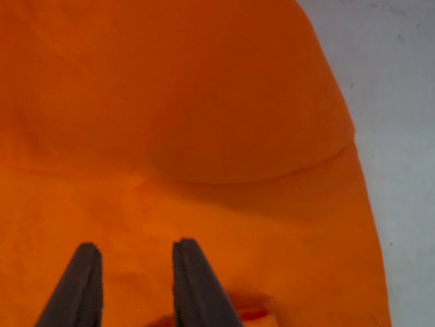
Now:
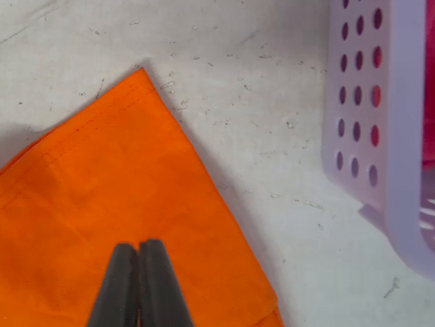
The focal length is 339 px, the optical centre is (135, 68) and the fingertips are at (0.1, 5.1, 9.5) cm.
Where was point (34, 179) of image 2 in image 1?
out of view
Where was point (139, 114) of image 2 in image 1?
out of view
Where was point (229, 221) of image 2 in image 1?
[298, 33]
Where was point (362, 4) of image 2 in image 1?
out of view
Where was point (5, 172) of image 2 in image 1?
out of view
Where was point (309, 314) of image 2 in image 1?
[378, 149]
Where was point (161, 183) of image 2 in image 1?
out of view
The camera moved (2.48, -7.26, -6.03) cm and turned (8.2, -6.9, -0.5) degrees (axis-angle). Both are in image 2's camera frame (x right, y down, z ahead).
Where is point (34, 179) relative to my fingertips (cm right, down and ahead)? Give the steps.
In image 1: out of view, so can't triangulate
Depth by eye ≈ 19.5 cm
Right of the camera ≈ -5.8 cm
Down from the camera ≈ 6.0 cm
From the fingertips = (right, down, depth) - fingertips = (-5.8, 6.0, 19.5) - (0.1, 5.1, 9.5) = (-5.9, 0.9, 10.0) cm
Between the fingers? no
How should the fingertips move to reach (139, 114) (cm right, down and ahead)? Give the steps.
In image 1: out of view, so can't triangulate
Depth by eye ≈ 19.7 cm
Right of the camera ≈ 0.2 cm
Down from the camera ≈ 2.5 cm
From the fingertips = (right, down, depth) - fingertips = (0.2, 2.5, 19.7) - (0.1, 5.1, 9.5) = (0.1, -2.6, 10.2) cm
Between the fingers? no
